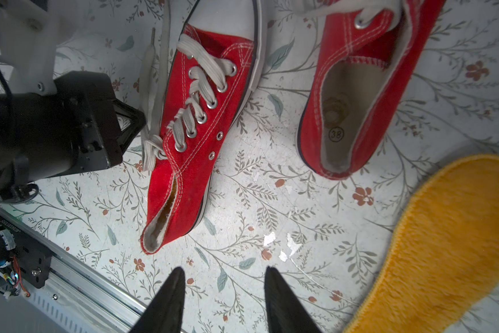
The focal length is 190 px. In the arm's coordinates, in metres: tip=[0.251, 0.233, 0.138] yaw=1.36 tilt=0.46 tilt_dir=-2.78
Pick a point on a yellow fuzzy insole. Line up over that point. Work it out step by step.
Yellow fuzzy insole: at (448, 258)
Going straight down, the gripper lands at: (258, 207)
Gap right in the image ≈ 0.165 m
Gap up in the image ≈ -0.026 m
Image right, in the arm's axes = (cos(yaw), sin(yaw)) = (cos(1.36), sin(1.36)) = (0.209, 0.978)
Image up, in the arm's axes = (-sin(yaw), cos(yaw)) = (-0.978, 0.209)
Move = gap right × image right + gap up × image up = 0.165 × (0.209, 0.978) + (-0.026) × (-0.978, 0.209) = (0.060, 0.156) m
Goal = tip + move = (0.251, 0.233) + (0.060, 0.156) = (0.311, 0.389) m
Distance to move = √(0.060² + 0.156²) = 0.167 m
Lined up to begin with (within 0.02 m)? 0.167 ≥ 0.02, so no
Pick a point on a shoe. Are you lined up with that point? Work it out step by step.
Shoe: at (219, 55)
Going straight down, the gripper lands at: (258, 207)
Gap right in the image ≈ -0.030 m
Gap up in the image ≈ 0.137 m
Image right, in the arm's axes = (cos(yaw), sin(yaw)) = (cos(1.36), sin(1.36)) = (0.209, 0.978)
Image up, in the arm's axes = (-sin(yaw), cos(yaw)) = (-0.978, 0.209)
Move = gap right × image right + gap up × image up = -0.030 × (0.209, 0.978) + 0.137 × (-0.978, 0.209) = (-0.140, -0.001) m
Goal = tip + move = (0.251, 0.233) + (-0.140, -0.001) = (0.111, 0.232) m
Distance to move = √((-0.140)² + (-0.001)²) = 0.140 m
Lined up (within 0.02 m)? 0.140 ≥ 0.02, so no
